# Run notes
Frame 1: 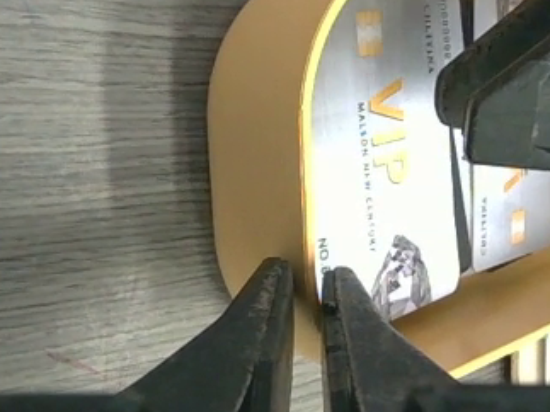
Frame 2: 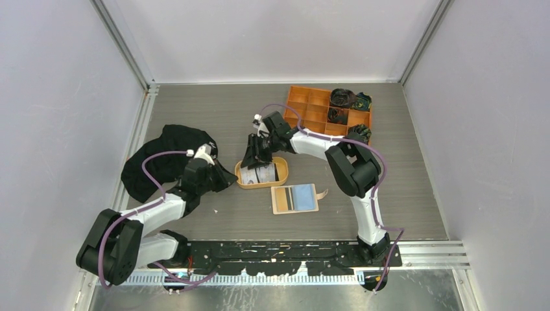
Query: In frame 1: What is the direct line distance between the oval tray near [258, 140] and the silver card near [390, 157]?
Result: 1.9 inches
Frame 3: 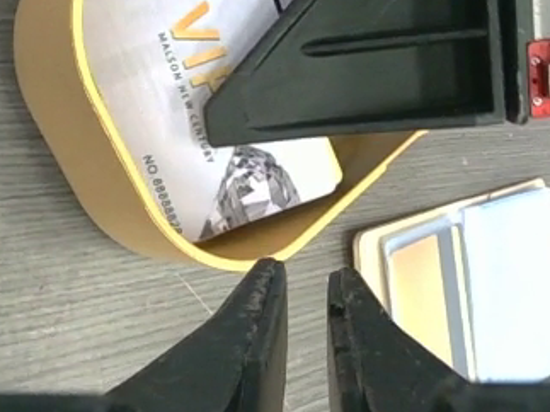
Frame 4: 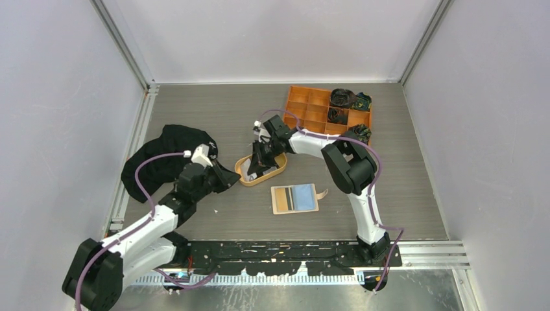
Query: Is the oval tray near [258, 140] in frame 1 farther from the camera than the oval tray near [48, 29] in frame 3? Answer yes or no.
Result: no
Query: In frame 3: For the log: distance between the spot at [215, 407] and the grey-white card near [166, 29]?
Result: 6.0 inches
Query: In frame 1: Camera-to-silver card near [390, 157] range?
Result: 7.3 inches
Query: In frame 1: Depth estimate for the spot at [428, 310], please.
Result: 8.0 inches
